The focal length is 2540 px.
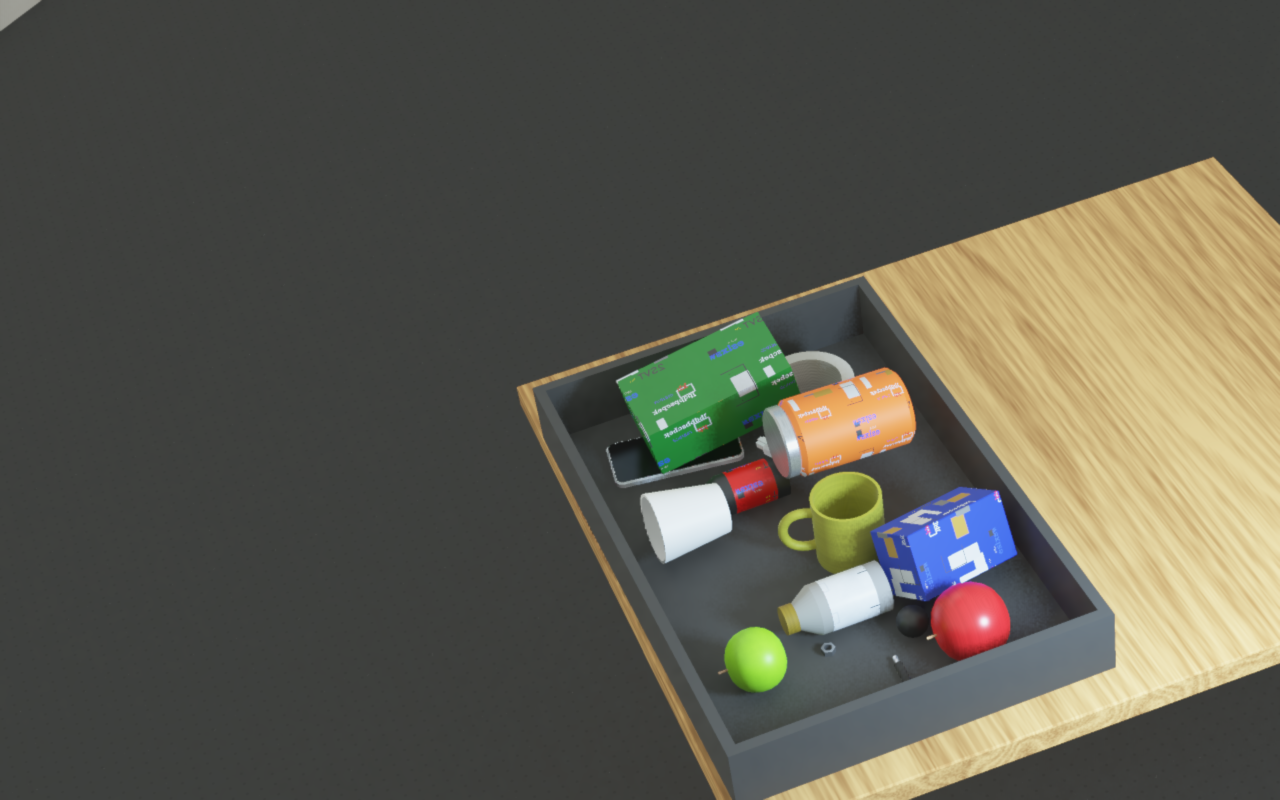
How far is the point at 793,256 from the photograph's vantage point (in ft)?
13.96

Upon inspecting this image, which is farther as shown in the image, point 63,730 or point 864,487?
point 63,730

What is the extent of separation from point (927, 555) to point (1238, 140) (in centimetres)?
203.8

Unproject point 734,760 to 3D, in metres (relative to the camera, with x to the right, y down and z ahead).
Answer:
(0.088, 0.336, 2.374)

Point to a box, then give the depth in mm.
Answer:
[944,543], 2530 mm

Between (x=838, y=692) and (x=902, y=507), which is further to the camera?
(x=902, y=507)

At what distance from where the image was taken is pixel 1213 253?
2945 mm

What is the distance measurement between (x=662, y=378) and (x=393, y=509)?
4.077 feet

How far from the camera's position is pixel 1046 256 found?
2.98 metres

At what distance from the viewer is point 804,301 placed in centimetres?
286.3

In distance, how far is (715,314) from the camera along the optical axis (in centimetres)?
416.7

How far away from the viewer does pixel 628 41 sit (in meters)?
4.83

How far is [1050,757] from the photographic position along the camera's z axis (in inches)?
132.34

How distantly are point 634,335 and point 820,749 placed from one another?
5.942 ft

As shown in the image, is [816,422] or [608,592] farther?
[608,592]

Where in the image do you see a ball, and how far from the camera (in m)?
(912, 621), 2.527 m

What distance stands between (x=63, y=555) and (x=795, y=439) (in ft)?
5.56

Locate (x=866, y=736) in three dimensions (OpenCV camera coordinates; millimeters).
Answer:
(215, 320, 2418)

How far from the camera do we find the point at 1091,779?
3.32 metres
